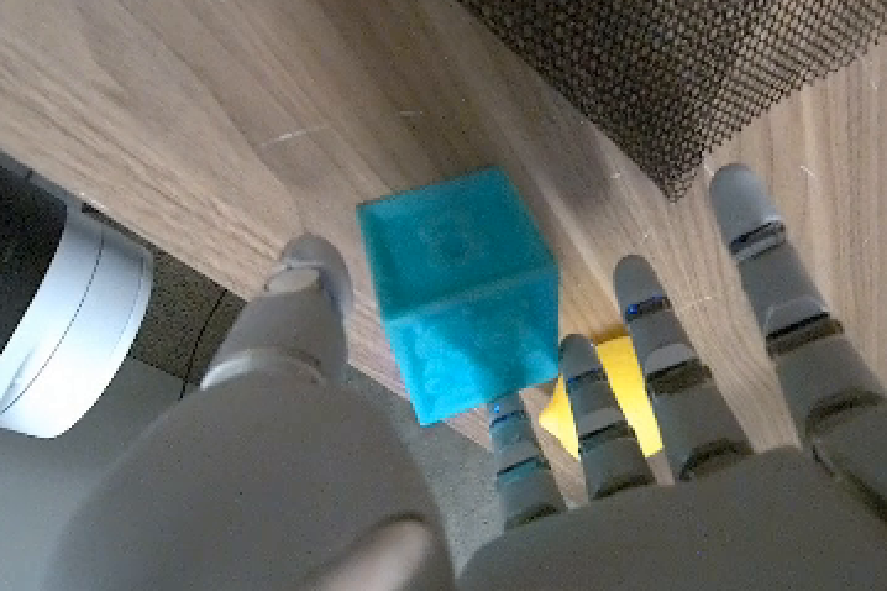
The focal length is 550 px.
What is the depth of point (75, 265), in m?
0.389
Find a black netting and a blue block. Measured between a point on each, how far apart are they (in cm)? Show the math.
Black netting: at (680, 1), depth ≈ 17.9 cm
Blue block: at (455, 248), depth ≈ 17.7 cm
Difference in the image plane ≈ 10.4 cm
Depth difference = 17.9 - 17.7 = 0.2 cm
Distance = sqrt(difference in the image plane^2 + depth difference^2) = sqrt(10.4^2 + 0.2^2) = 10.4 cm
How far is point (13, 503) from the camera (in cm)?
106.7
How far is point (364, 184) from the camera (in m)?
0.187
